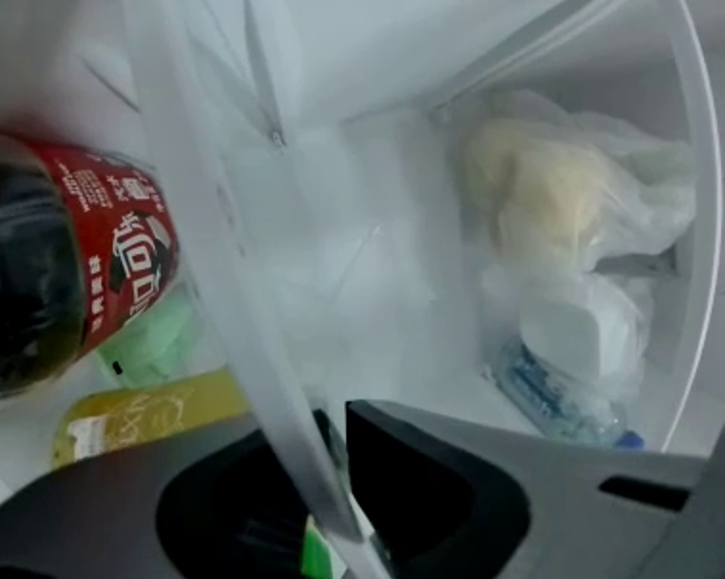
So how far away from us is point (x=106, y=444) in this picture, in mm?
107 millimeters
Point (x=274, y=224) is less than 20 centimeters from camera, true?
Nope
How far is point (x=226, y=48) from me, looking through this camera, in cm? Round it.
11 centimeters
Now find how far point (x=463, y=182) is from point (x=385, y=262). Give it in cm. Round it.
13 centimeters
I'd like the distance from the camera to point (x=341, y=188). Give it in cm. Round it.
31 centimeters
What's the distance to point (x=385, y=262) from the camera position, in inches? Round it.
14 inches
